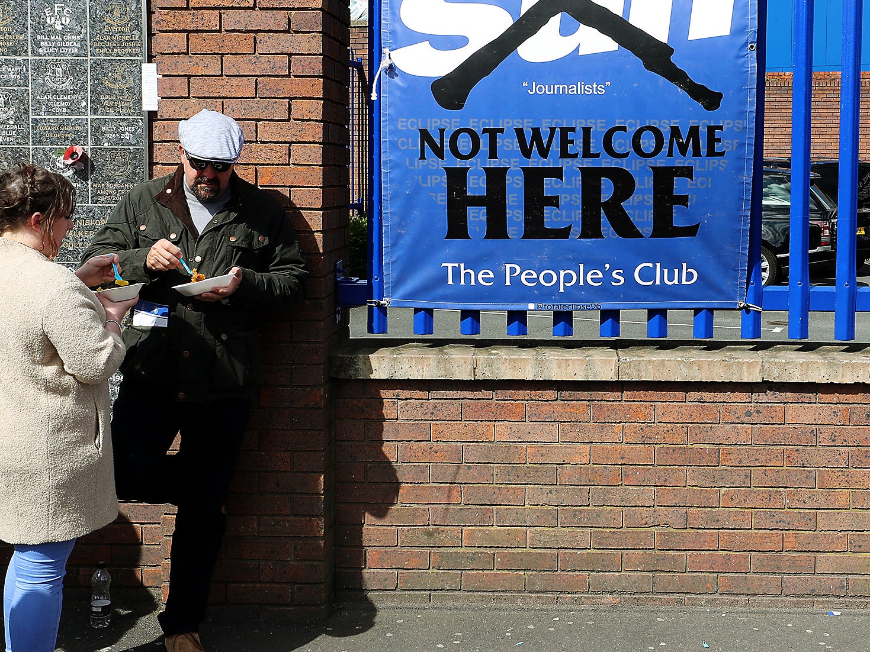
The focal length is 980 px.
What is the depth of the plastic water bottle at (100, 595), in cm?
384.4
